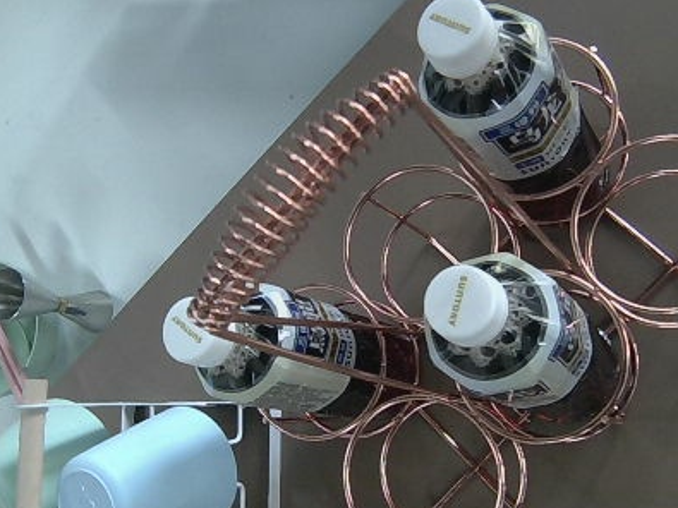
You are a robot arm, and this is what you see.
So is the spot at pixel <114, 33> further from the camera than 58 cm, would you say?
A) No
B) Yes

B

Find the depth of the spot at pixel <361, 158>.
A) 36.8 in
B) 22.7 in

B

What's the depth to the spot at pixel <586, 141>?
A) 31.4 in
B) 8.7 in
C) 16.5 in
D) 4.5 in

C

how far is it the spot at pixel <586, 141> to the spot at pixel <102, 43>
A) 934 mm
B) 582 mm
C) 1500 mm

B

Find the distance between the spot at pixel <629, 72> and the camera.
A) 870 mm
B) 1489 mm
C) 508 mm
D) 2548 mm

C

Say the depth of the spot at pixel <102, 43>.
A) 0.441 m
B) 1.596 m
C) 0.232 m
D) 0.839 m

D

